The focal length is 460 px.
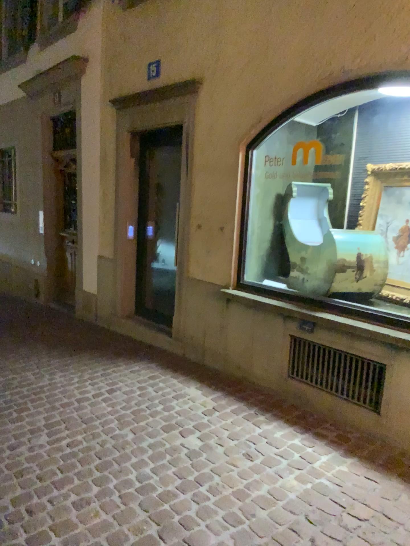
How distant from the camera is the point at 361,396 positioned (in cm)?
285

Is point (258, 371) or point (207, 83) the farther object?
point (207, 83)

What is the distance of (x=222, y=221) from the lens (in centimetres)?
363

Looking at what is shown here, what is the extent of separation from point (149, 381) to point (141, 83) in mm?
2769

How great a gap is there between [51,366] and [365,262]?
8.53ft

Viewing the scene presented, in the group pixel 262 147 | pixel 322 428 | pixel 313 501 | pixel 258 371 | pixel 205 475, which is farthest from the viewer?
pixel 262 147

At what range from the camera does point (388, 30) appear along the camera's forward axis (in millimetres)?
2543

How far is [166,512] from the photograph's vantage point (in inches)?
78.7

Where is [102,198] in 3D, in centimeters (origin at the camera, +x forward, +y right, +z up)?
(492, -110, 74)

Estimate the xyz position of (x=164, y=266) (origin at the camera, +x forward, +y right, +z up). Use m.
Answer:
(4.94, -0.43, 0.00)

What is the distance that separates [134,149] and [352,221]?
2609 millimetres

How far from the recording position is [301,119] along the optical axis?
3.69m

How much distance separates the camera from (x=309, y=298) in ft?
10.4

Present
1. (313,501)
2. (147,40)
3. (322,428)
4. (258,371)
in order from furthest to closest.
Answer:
(147,40), (258,371), (322,428), (313,501)

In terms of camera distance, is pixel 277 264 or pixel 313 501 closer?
pixel 313 501

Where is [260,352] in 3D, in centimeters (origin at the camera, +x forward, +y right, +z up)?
(337, 42, -63)

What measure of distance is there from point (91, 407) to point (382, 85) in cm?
271

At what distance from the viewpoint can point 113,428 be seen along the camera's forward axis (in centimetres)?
272

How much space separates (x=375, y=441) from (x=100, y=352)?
248 centimetres

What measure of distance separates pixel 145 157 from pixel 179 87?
1.13 meters

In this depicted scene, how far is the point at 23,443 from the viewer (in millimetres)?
2553

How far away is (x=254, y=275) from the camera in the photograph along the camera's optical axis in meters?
3.79

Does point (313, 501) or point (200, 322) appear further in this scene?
point (200, 322)
